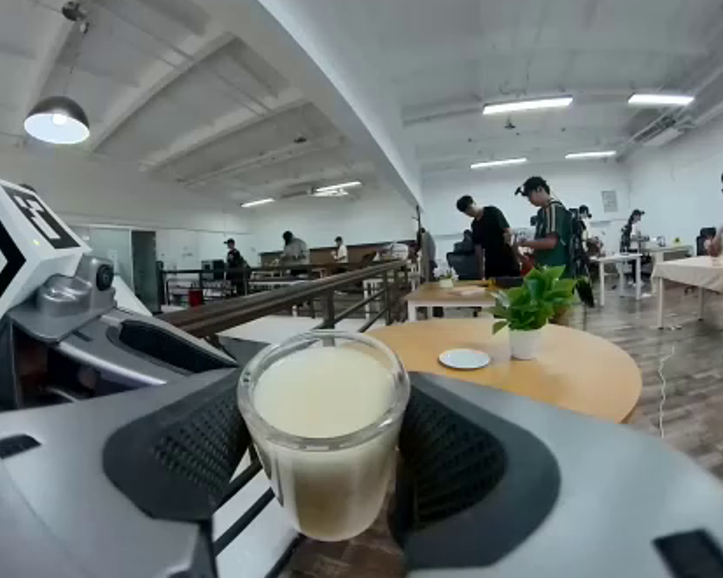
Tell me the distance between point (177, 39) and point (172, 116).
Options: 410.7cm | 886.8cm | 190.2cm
190.2cm

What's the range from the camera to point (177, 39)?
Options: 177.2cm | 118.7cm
177.2cm

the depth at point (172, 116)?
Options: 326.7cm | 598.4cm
326.7cm

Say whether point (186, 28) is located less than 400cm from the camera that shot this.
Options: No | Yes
Yes

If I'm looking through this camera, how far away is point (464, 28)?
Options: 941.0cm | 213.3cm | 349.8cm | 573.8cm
213.3cm

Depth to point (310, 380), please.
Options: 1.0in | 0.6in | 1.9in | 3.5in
3.5in

